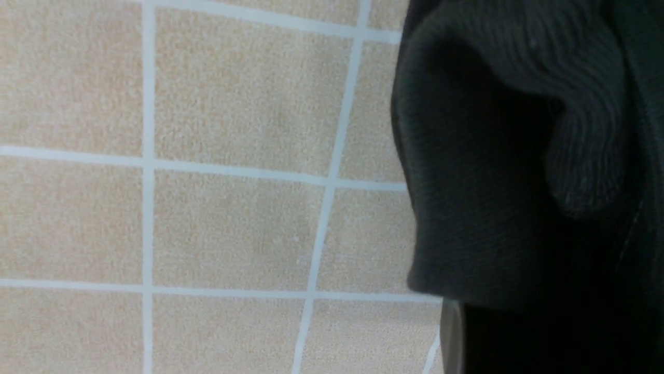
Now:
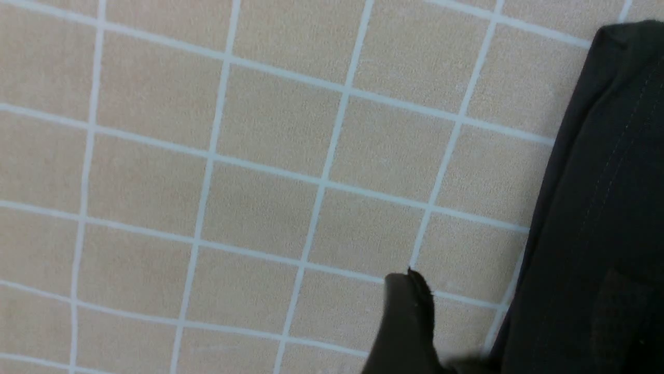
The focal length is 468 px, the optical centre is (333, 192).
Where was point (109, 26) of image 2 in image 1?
out of view
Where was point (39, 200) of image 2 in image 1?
out of view
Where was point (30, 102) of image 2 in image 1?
out of view
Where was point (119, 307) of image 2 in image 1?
out of view
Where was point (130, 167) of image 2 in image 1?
out of view
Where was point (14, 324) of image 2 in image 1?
out of view
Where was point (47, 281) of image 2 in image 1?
out of view
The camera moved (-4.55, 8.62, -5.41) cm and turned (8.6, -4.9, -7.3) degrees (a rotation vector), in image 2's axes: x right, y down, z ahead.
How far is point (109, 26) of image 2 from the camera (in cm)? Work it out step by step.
Same point in image 1: out of view, so can't triangulate
Depth ≈ 20.4 cm
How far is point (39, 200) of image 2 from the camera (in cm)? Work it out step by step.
Same point in image 1: out of view, so can't triangulate
Depth ≈ 22.3 cm
